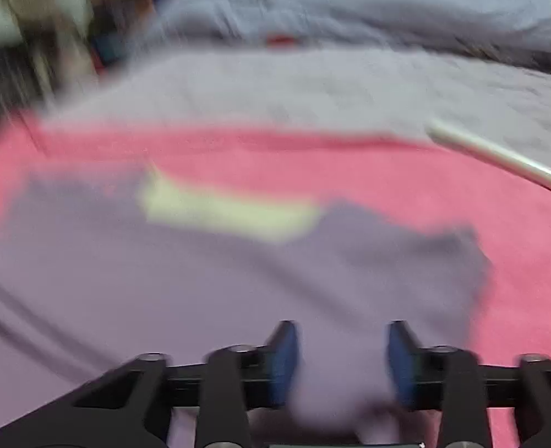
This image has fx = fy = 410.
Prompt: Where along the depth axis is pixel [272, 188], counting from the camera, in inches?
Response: 12.8 inches.

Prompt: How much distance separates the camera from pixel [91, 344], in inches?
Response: 6.4 inches.

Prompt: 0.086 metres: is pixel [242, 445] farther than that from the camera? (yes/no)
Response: No.

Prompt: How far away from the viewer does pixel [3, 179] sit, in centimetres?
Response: 39.7 centimetres.

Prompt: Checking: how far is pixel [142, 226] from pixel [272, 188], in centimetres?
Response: 11.2 centimetres.

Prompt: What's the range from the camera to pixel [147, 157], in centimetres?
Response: 40.1 centimetres.

